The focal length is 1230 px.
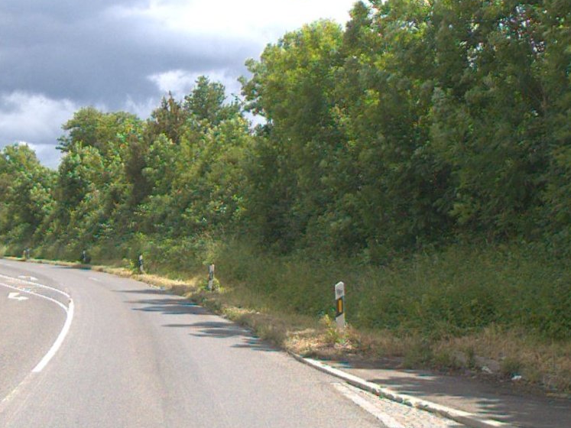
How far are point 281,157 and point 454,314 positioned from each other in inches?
737

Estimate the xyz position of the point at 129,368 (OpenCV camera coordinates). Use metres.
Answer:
(-2.01, 1.90, 15.78)

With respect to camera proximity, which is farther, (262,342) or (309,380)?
(262,342)

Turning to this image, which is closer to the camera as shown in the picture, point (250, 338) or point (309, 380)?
point (309, 380)

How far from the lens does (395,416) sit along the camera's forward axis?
11804mm

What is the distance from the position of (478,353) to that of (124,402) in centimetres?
667

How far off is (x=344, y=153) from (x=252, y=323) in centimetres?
669

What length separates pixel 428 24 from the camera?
27.4 metres

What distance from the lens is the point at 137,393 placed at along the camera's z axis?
1299cm

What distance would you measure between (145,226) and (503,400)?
60.6 m

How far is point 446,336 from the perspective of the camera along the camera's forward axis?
1893cm

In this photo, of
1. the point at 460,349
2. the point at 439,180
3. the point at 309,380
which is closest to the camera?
the point at 309,380

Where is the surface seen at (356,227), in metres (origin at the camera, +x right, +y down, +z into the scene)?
(1.49, 0.28, 26.24)

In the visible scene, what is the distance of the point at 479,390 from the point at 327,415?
8.54 ft

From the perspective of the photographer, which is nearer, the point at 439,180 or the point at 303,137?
the point at 439,180

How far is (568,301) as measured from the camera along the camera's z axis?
54.8 ft

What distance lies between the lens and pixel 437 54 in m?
23.5

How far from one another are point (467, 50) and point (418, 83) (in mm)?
2891

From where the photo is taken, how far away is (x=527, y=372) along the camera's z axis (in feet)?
51.1

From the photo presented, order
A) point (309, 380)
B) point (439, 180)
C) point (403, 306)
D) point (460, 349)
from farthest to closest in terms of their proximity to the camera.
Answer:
1. point (439, 180)
2. point (403, 306)
3. point (460, 349)
4. point (309, 380)

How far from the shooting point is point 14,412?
448 inches

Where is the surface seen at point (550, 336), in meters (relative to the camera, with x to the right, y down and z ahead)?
(3.53, 1.57, 16.78)

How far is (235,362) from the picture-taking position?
1714 cm
